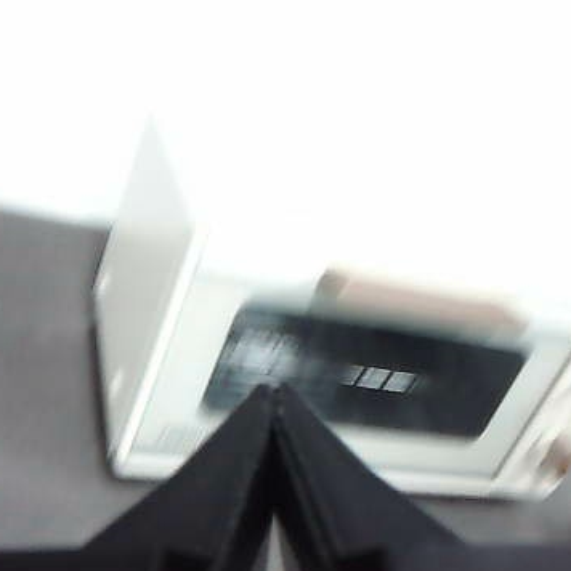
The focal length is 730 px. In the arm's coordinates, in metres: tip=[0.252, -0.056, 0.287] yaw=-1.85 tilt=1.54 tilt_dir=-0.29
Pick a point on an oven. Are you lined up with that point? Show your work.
Oven: pixel (356, 374)
Going straight down, the gripper lands: below the picture
Gap right in the picture ≈ 0.108 m
Gap up in the picture ≈ 0.305 m
Picture right, in the arm's axes = (cos(yaw), sin(yaw)) = (cos(-1.85), sin(-1.85)) = (-0.276, -0.961)
Picture up, in the arm's axes = (-sin(yaw), cos(yaw)) = (0.961, -0.276)
Move = gap right * picture right + gap up * picture up = 0.108 * (-0.276, -0.961) + 0.305 * (0.961, -0.276) = (0.263, -0.188) m
Target = tip + move = (0.252, -0.056) + (0.263, -0.188) = (0.515, -0.244) m
Length of the move = sqrt(0.263^2 + (-0.188)^2) = 0.323 m
Lined up (within 0.02 m)? 0.323 >= 0.02, so no
